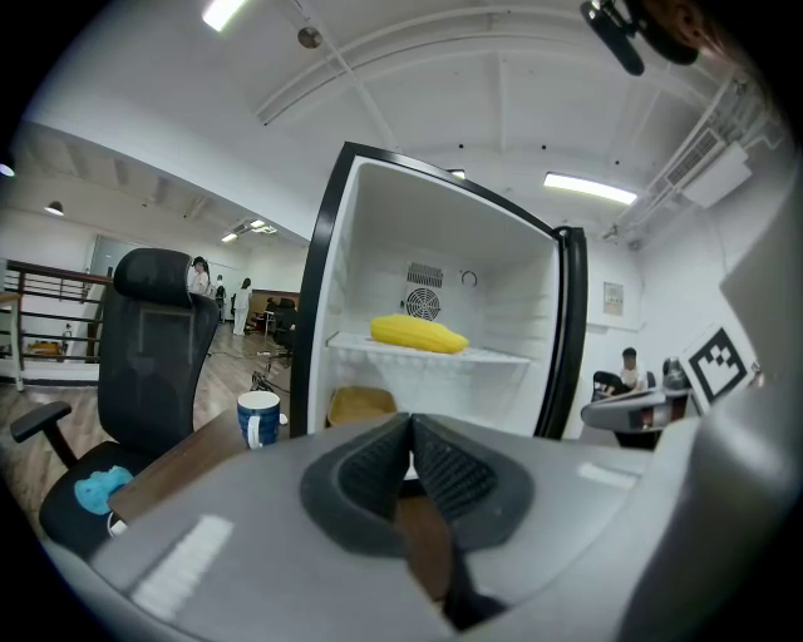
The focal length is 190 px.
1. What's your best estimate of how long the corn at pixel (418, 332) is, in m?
About 0.163 meters, I think.
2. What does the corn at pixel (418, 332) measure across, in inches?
Close to 2.0 inches.
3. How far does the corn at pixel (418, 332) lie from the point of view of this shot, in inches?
Looks like 11.5 inches.
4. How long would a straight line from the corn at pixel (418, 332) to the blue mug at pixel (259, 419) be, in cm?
Roughly 30.1 centimeters.
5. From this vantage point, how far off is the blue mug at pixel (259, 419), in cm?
It's roughly 24.5 centimeters from the lens.
